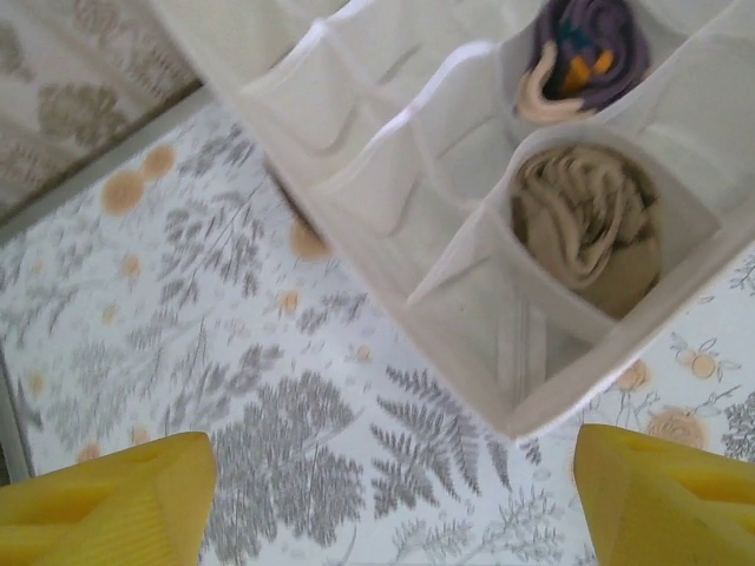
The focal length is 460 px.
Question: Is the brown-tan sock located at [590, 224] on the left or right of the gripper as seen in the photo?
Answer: Compared with the jaws, the brown-tan sock located at [590, 224] is off to the right.

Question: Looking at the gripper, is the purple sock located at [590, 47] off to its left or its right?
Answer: Compared with the jaws, the purple sock located at [590, 47] is off to the right.

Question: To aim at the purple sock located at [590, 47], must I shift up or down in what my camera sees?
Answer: In the gripper's camera frame, the direction toward the purple sock located at [590, 47] is up.

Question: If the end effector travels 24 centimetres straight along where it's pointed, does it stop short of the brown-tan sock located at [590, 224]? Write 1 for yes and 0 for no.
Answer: 0

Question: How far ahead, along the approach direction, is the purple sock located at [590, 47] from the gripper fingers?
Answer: The approach-axis offset between the TCP and the purple sock located at [590, 47] is 17.0 centimetres.

